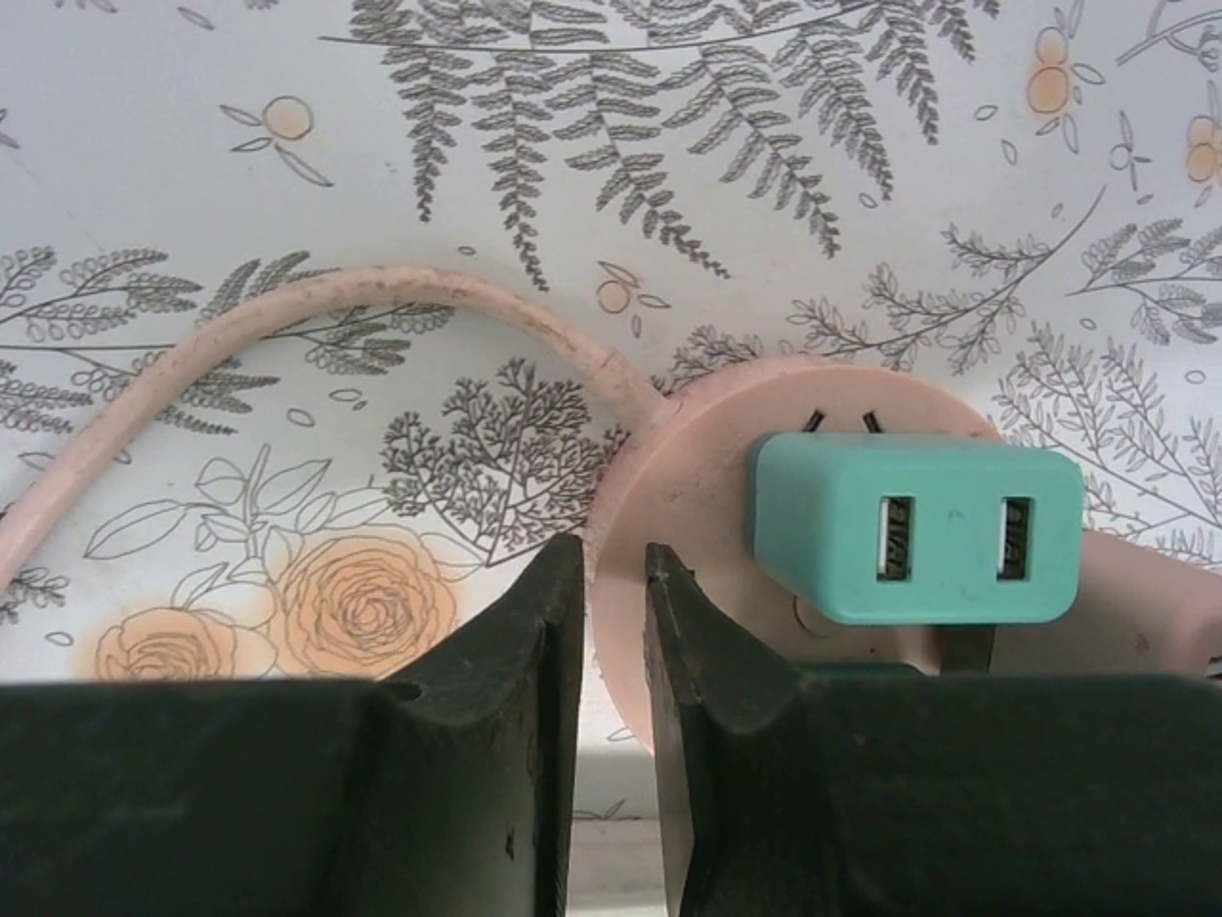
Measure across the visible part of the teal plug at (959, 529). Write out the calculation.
True size ≈ 5.1 cm
Endpoints: (751, 529), (1081, 529)
Size in the image = 1081 - 751 = 330 px
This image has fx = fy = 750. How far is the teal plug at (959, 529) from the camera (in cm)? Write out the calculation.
Depth = focal length · true size / size in the image = 750 · 5.1 / 330 = 11.6 cm
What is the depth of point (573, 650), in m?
0.117
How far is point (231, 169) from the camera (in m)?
0.142
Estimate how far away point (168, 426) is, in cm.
14.8
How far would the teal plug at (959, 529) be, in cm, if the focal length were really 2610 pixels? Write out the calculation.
Depth = focal length · true size / size in the image = 2610 · 5.1 / 330 = 40.3 cm
